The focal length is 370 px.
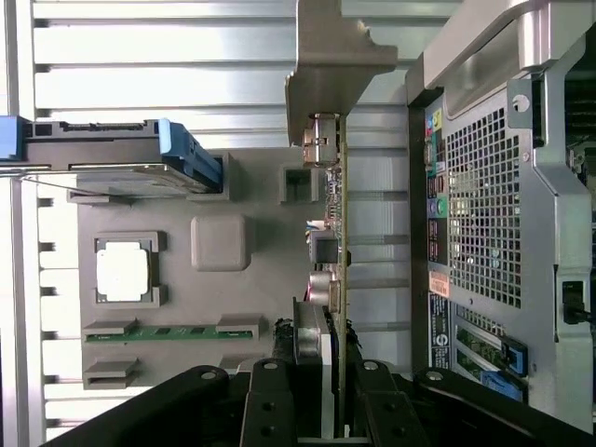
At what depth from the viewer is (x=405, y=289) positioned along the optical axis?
335 millimetres

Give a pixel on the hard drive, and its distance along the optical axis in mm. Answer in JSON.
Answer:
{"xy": [122, 155], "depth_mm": 173}

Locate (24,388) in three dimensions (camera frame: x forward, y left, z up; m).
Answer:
(0.329, 0.248, -0.146)

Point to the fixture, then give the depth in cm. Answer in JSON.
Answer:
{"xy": [261, 279], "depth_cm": 32.6}

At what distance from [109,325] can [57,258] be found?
3.31 inches

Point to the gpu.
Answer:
[341,214]

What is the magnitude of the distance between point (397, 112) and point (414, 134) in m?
0.032

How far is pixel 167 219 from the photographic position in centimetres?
32.1

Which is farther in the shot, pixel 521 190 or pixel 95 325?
pixel 95 325

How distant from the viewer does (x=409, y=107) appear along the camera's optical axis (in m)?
0.317

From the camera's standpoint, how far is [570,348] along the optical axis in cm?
16.6

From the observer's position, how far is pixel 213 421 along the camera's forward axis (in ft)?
0.314

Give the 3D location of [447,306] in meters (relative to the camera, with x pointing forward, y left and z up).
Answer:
(0.319, -0.131, -0.069)

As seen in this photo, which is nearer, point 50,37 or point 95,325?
point 95,325

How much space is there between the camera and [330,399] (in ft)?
0.368

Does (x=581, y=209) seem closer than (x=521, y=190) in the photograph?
Yes

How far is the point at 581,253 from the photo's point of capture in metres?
0.166

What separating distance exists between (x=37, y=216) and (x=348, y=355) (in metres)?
0.329

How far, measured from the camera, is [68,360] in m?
0.329

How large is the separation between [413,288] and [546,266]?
0.497 ft
